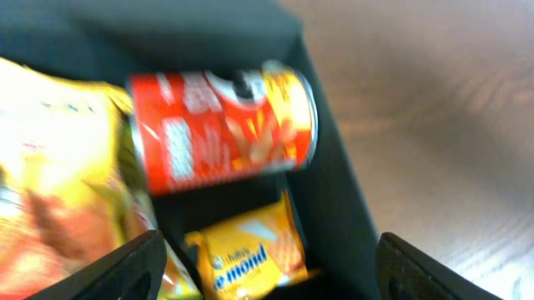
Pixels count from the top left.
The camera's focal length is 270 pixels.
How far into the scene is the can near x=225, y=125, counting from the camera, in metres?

Roughly 0.142 m.

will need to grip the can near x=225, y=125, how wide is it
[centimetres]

About 6.2 cm.

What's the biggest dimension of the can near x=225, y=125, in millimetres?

Around 101 mm long.

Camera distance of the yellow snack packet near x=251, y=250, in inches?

I'd say 6.4 in.

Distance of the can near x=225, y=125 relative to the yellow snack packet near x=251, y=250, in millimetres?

It's about 76 mm.

